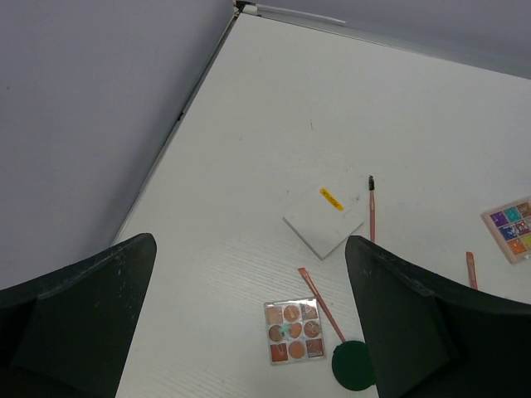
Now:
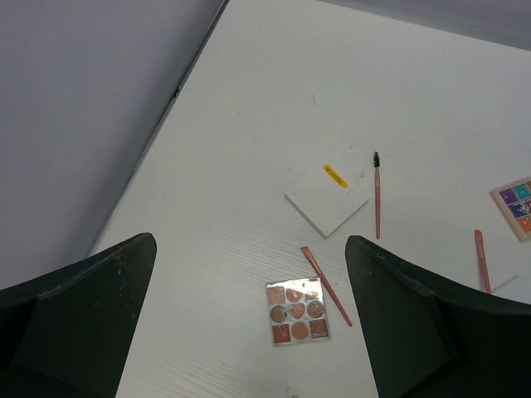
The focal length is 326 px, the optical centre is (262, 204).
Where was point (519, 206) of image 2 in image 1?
[509, 228]
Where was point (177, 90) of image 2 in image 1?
[182, 114]
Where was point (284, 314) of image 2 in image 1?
[282, 334]
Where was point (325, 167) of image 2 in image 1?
[322, 190]
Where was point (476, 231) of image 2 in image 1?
[468, 253]
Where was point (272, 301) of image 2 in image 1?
[270, 320]
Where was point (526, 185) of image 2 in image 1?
[516, 208]
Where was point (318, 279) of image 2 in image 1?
[314, 300]
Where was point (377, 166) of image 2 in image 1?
[371, 189]
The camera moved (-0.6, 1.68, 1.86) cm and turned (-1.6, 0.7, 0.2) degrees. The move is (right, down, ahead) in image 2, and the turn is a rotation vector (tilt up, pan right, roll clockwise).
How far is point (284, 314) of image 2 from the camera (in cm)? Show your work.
Same point in image 1: (282, 334)
Lens distortion: small
Without the rotation = (282, 334) rotated by (1.6, -0.7, -0.2) degrees = (278, 323)
Parallax in y = 323 − 314 = 9 px, too small to triangulate
Depth ≈ 36.3 cm
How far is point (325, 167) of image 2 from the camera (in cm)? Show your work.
Same point in image 1: (322, 190)
Lens distortion: small
Without the rotation = (322, 190) rotated by (1.6, -0.7, -0.2) degrees = (318, 181)
Parallax in y = 181 − 167 = 14 px
Pixels from centre = 181 − 204 = -23 px
Depth = (focal length × move down − pixels from centre × move ahead) ÷ parallax = (326 × 1.68 − (-23) × 1.86) ÷ 14 = (547.68 − (-42.78)) ÷ 14 = 590.46 ÷ 14 = 42.2 cm
